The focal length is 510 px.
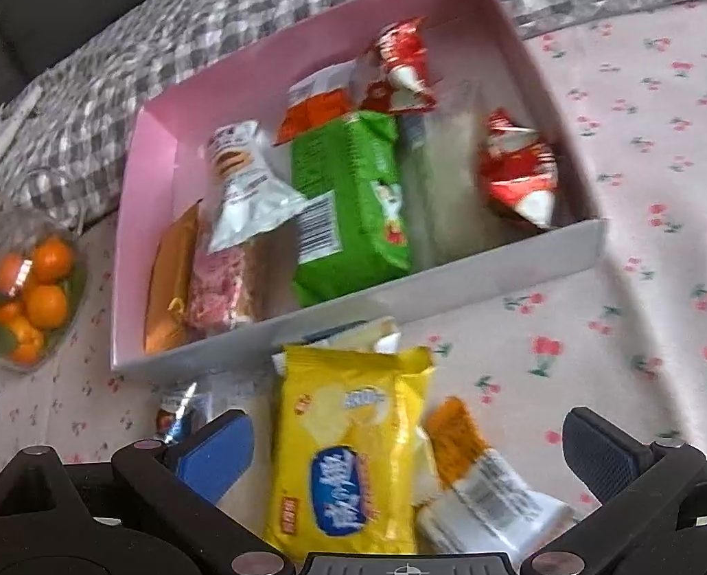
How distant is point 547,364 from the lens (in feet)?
0.668

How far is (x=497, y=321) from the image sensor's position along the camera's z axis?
0.224m

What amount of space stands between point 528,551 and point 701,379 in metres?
0.097

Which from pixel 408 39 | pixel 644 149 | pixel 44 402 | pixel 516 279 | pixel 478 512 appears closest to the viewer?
pixel 478 512

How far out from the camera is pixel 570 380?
0.640 ft

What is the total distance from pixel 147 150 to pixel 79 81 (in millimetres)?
439

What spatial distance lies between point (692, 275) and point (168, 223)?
0.316 m

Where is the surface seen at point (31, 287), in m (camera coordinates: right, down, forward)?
(-0.271, 0.000, 0.370)

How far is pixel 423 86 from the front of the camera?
26.2 cm

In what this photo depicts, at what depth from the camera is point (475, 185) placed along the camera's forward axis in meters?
0.231

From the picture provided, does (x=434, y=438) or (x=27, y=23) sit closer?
(x=434, y=438)

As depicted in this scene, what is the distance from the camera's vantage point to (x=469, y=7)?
28.6cm

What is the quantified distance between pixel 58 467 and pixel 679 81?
34.6cm

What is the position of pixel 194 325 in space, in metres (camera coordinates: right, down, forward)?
(-0.086, 0.020, 0.266)

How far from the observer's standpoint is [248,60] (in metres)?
0.319

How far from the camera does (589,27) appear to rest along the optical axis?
11.33 inches

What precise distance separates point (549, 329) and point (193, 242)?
8.13 inches

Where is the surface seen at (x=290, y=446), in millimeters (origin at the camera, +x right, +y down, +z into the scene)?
(-25, 61, 192)

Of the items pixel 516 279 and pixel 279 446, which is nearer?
pixel 279 446

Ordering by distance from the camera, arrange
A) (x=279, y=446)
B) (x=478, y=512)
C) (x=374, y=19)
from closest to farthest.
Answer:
(x=478, y=512)
(x=279, y=446)
(x=374, y=19)

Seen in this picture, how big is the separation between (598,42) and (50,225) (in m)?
0.453

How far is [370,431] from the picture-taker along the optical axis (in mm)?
184

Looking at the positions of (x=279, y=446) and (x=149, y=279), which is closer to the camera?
(x=279, y=446)
